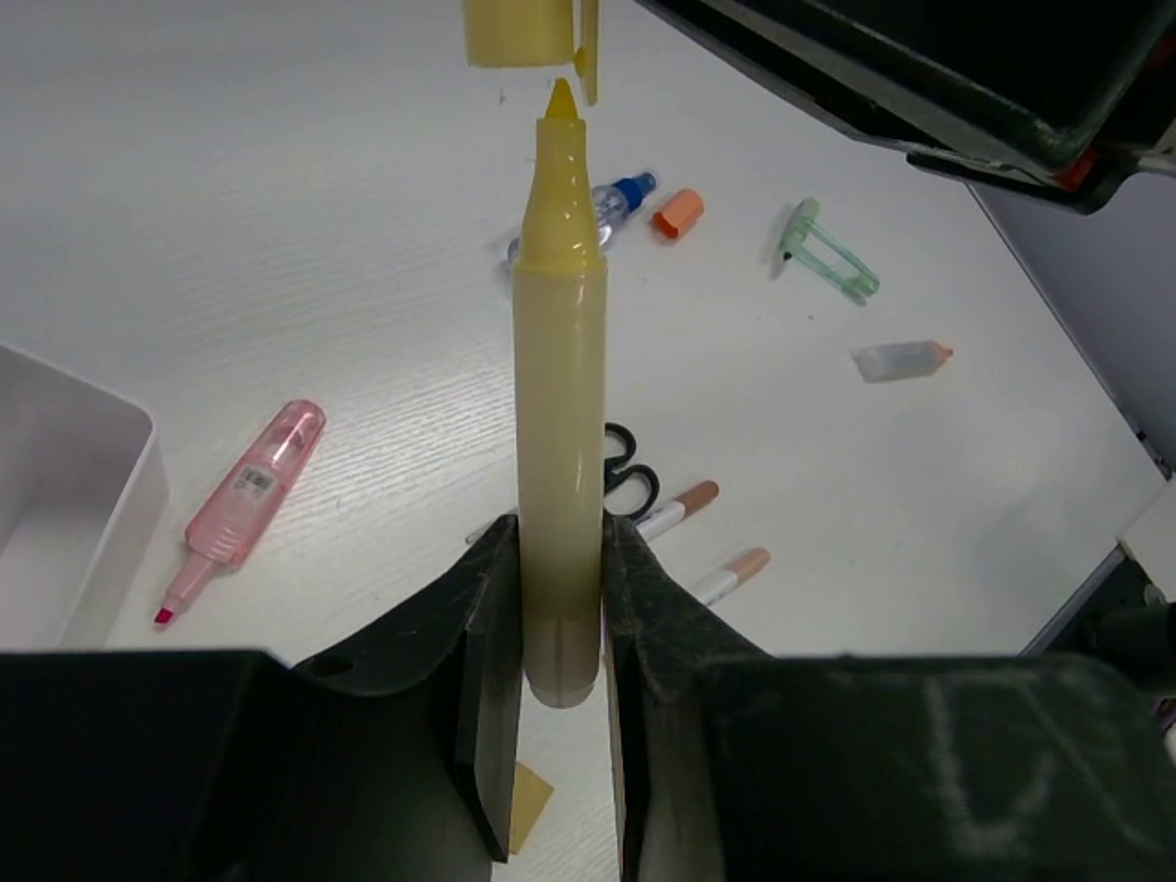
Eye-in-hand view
### I'd like to know the width of the pink marker at pixel (226, 528). Tell me briefly.
I'd say 2.6 centimeters.

### What's the real length of the pink marker at pixel (226, 528), longest dimension? Tell me briefly.
Around 11.6 centimeters long.

### distance from camera to the pink marker at pixel (226, 528)? Tell me briefly.
Depth: 30.5 centimeters.

